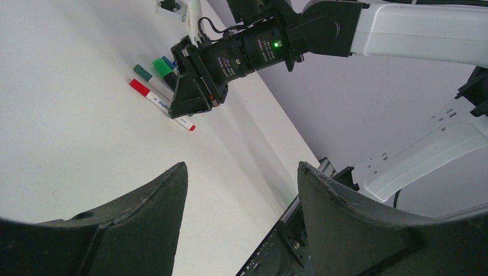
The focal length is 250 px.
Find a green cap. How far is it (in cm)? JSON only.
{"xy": [163, 69], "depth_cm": 43.9}
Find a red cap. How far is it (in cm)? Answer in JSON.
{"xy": [136, 84], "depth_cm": 38.2}
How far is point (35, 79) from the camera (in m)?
0.288
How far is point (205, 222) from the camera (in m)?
0.349
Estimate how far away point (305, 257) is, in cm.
44.9
